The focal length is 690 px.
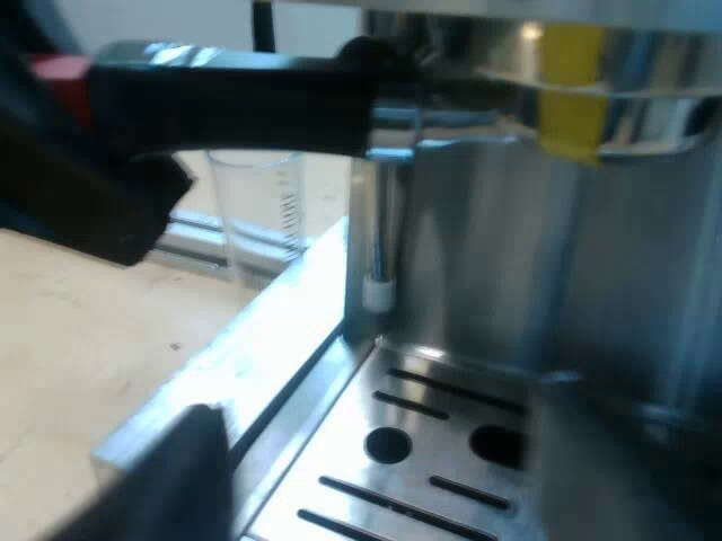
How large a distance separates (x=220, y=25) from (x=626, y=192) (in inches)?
40.64

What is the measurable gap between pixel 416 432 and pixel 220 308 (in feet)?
0.69

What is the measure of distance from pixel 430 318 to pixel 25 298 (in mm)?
295

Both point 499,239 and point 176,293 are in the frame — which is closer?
point 499,239

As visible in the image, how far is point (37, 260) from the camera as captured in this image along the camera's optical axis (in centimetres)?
49.3

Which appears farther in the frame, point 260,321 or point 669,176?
point 260,321

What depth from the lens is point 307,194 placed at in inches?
22.34

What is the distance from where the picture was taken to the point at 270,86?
17.1 cm

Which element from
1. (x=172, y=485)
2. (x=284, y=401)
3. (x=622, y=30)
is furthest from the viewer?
(x=284, y=401)

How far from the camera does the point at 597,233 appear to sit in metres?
0.25

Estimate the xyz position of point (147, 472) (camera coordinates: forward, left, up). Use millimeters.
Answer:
(89, 29, -24)

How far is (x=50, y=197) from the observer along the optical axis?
17.5cm

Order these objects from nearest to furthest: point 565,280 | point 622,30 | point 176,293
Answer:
point 622,30 < point 565,280 < point 176,293

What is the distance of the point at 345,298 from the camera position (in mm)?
319

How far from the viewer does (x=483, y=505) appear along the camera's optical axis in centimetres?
24.0

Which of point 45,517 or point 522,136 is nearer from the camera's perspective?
point 522,136

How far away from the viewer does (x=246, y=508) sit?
0.24 metres

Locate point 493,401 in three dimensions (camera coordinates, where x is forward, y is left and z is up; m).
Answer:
(0.282, -0.050, -0.049)

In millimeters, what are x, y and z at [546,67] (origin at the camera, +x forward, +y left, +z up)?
(141, -36, 44)

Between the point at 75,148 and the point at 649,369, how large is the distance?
0.706 feet

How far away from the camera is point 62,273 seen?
1.572ft

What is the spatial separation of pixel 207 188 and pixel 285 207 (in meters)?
0.23

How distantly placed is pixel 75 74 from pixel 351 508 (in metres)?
0.16
